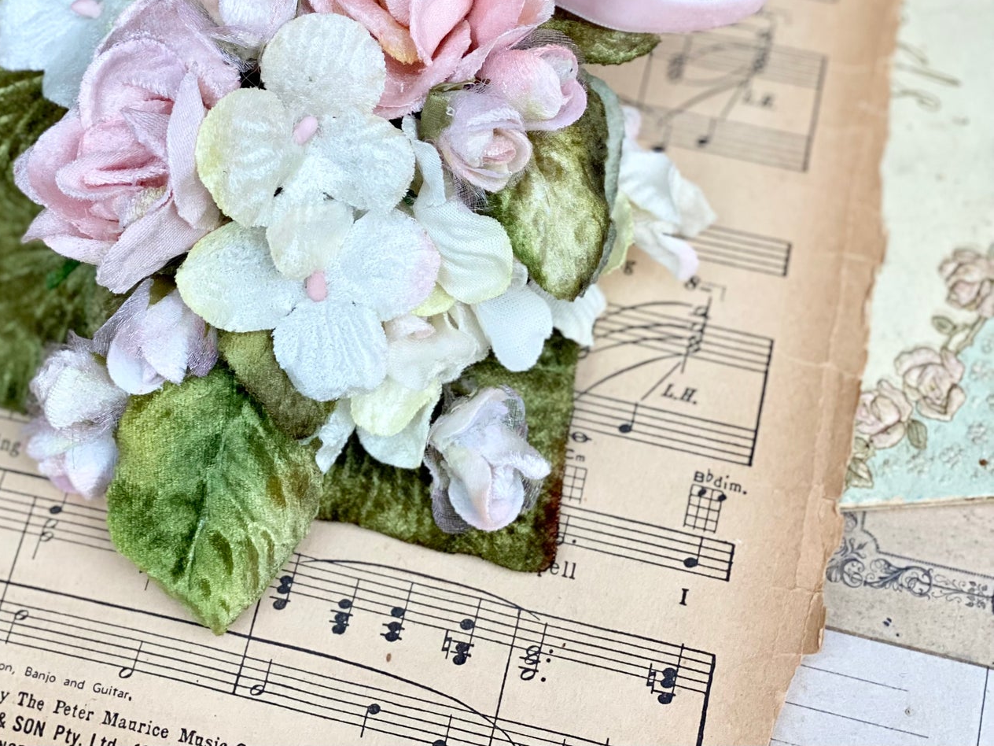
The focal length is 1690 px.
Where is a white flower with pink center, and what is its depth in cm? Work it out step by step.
Location: (316, 290)
Edge pixels: (179, 290), (432, 290)
Span in pixels = 432 − 179 = 253 px
Physical span ≈ 4.4 cm
Distance from the camera = focal length × physical span / span in pixels = 1690 × 4.4 / 253 = 29.4 cm
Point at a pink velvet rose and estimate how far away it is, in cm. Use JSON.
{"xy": [130, 147], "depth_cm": 29.2}
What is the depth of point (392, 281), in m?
0.291
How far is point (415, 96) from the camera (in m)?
0.295
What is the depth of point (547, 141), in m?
0.301
